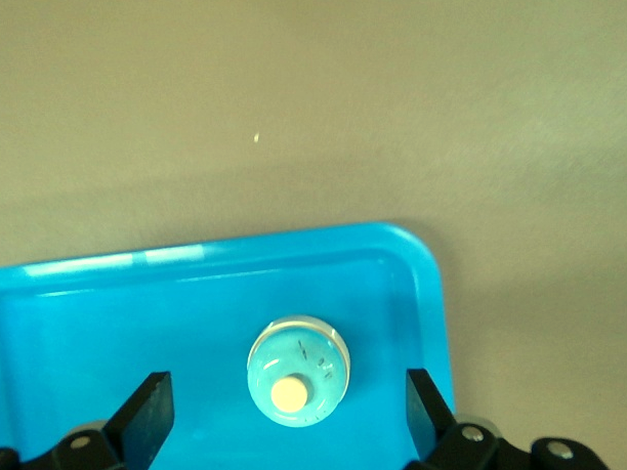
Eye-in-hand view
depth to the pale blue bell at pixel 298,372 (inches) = 8.6
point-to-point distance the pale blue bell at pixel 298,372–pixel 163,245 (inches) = 4.9
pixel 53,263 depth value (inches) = 9.5
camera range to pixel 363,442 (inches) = 10.1
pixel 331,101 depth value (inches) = 9.7
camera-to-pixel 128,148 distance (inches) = 10.4
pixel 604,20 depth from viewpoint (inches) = 8.8
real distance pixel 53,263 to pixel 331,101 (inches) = 7.8
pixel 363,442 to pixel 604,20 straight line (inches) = 11.6
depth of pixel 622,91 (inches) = 8.9
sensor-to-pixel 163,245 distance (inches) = 10.5
